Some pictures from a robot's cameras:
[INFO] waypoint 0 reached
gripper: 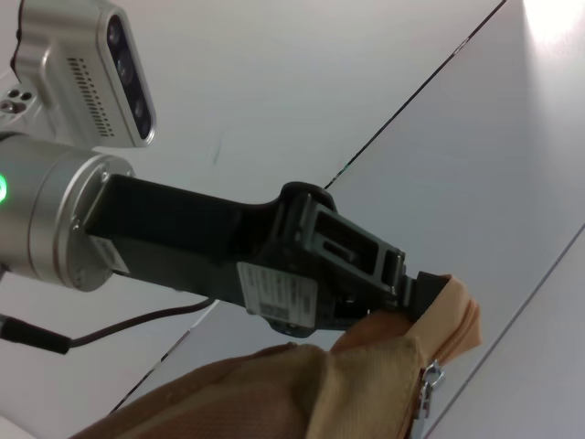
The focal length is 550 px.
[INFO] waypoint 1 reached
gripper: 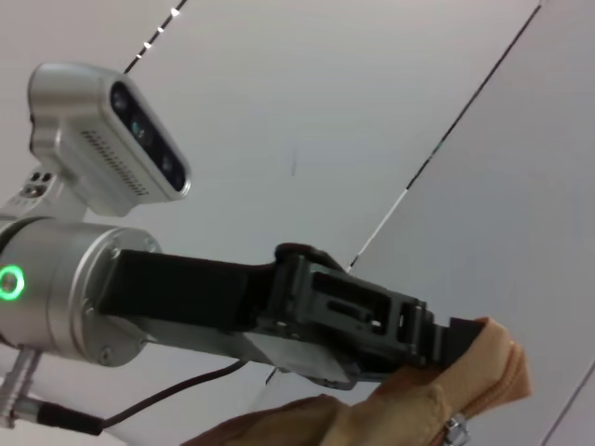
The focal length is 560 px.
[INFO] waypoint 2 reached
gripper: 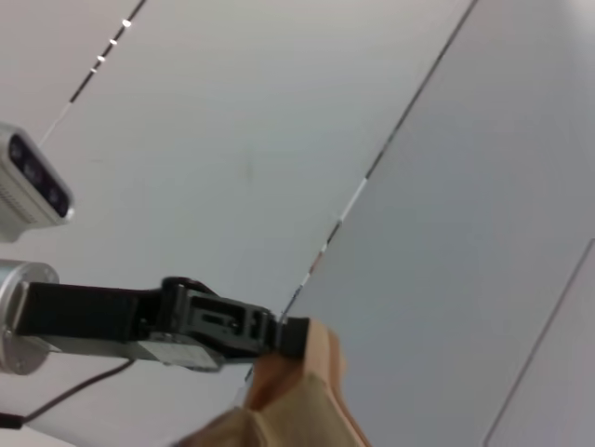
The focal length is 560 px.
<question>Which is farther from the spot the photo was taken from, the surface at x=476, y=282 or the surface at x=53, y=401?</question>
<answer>The surface at x=53, y=401.</answer>
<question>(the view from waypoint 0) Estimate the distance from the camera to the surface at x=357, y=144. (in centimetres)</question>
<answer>Approx. 74.4 centimeters.</answer>
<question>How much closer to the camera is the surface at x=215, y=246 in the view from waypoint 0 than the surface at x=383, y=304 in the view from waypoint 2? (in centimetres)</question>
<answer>45.6 centimeters.</answer>
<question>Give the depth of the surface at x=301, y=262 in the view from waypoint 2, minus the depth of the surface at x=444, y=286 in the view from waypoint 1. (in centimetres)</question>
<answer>13.3 centimeters.</answer>
